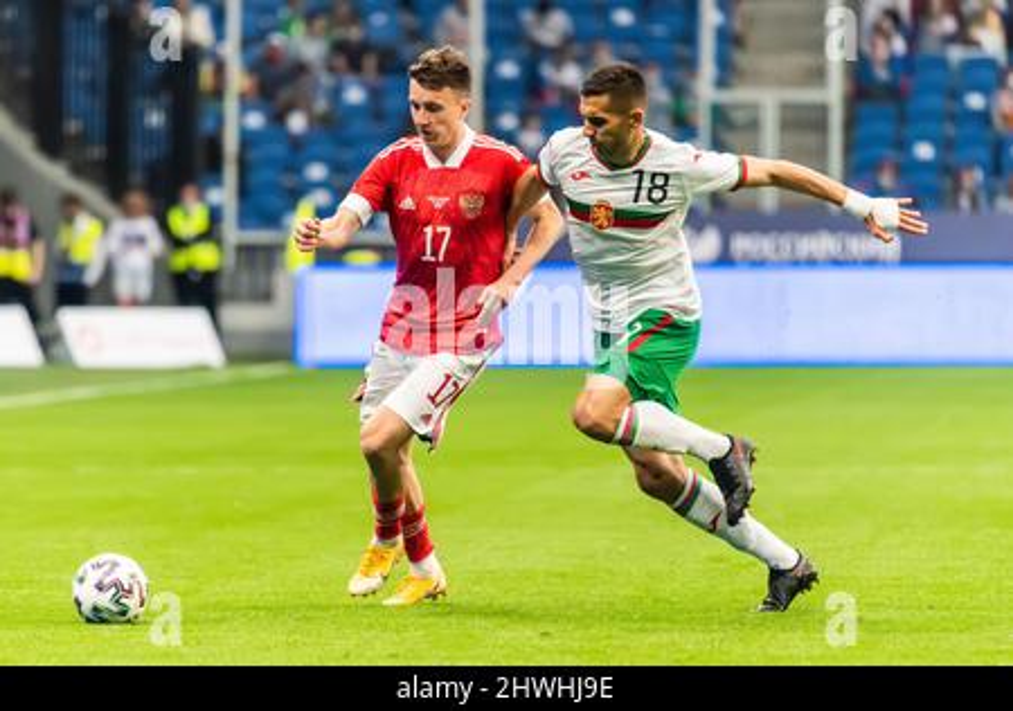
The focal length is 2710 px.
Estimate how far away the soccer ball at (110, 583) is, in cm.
1052.3
